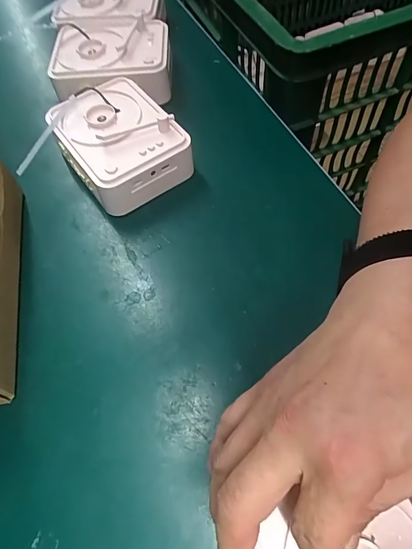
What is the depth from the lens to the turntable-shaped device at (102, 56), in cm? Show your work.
Edges: (49, 62), (170, 62)
Physical size across the line of sight: about 13.9 cm
Size in the image = 170 - 49 = 121 px
Focal length: about 370 px
Depth = focal length * physical size / size in the image = 370 * 13.9 / 121 = 42.5 cm
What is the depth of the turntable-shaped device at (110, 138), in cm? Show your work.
Edges: (87, 89), (151, 200)
Physical size across the line of sight: about 12.3 cm
Size in the image = sqrt((151 - 87)^2 + (200 - 89)^2) = 128 px
Depth = focal length * physical size / size in the image = 370 * 12.3 / 128 = 35.6 cm
